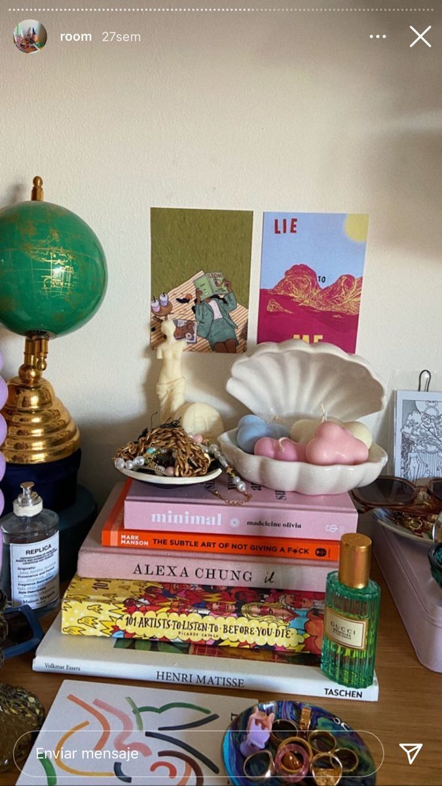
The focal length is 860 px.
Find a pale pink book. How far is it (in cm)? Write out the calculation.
Position in the image: (192, 563)
Edge pixels: (79, 551), (325, 580)
Apparent size = √((325 - 79)² + (580 - 551)²) = 248 px
Real size ≈ 20.7 cm
Depth = focal length × real size / apparent size = 860 × 20.7 / 248 = 71.8 cm
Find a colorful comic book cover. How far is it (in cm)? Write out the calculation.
Position in the image: (194, 614)
Edge pixels: (61, 604), (321, 623)
Apparent size = √((321 - 61)² + (623 - 604)²) = 261 px
Real size ≈ 21.0 cm
Depth = focal length × real size / apparent size = 860 × 21.0 / 261 = 69.2 cm
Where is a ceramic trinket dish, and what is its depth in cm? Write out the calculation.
Position in the image: (300, 397)
Edge pixels: (285, 341), (327, 494)
Apparent size = √((327 - 285)² + (494 - 341)²) = 159 px
Real size ≈ 15.0 cm
Depth = focal length × real size / apparent size = 860 × 15.0 / 159 = 81.1 cm
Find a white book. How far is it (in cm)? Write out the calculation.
Position in the image: (186, 667)
Edge pixels: (37, 650), (376, 690)
Apparent size = √((376 - 37)² + (690 - 650)²) = 341 px
Real size ≈ 26.8 cm
Depth = focal length × real size / apparent size = 860 × 26.8 / 341 = 67.6 cm
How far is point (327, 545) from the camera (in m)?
0.72
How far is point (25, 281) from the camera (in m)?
0.74
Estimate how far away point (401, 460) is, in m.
0.85
